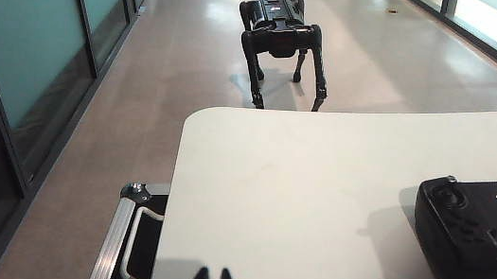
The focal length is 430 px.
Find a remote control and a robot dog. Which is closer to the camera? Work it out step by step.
Remote control: pixel (473, 230), depth ≈ 35.7 cm
Robot dog: pixel (279, 26), depth ≈ 176.1 cm
Depths: 35.7 < 176.1
Answer: remote control
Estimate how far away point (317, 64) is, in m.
1.746
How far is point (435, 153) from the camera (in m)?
0.519
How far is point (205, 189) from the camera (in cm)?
45.8
